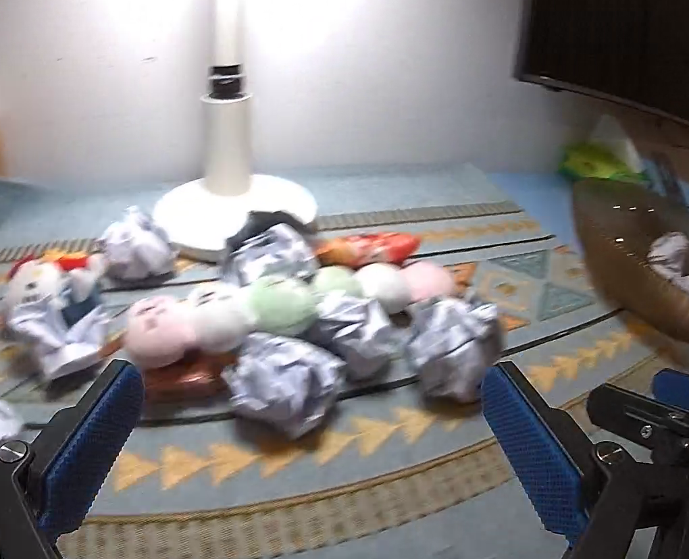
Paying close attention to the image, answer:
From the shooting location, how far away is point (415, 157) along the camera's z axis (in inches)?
20.50

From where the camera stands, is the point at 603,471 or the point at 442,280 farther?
the point at 442,280

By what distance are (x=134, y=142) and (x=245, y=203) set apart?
0.509 ft

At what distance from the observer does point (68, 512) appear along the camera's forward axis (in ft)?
0.199

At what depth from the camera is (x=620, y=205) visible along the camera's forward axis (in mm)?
397

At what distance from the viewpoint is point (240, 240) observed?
285 mm

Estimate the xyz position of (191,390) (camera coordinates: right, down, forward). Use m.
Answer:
(-0.085, 0.064, 0.218)

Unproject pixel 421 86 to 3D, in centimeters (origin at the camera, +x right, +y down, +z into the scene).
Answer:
(9.9, -23.6, 46.8)

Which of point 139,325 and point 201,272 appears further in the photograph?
point 201,272

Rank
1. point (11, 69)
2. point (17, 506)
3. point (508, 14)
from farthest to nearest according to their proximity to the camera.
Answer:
1. point (508, 14)
2. point (11, 69)
3. point (17, 506)

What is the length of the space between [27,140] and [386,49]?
0.430 m

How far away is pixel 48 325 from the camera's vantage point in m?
0.214

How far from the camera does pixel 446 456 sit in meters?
0.211

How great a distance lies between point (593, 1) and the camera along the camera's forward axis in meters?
0.344

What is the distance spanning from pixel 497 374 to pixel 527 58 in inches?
15.91

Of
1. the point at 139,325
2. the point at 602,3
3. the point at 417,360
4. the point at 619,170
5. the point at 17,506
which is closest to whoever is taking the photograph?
the point at 17,506

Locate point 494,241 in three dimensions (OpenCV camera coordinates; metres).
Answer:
(0.155, -0.037, 0.407)

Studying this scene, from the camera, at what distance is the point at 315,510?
0.180 metres

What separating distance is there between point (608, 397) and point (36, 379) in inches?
12.23

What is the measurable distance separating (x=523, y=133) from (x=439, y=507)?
53.9 cm

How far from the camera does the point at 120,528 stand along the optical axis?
152mm

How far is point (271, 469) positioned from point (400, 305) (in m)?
0.145

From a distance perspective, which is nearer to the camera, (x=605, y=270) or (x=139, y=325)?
(x=139, y=325)
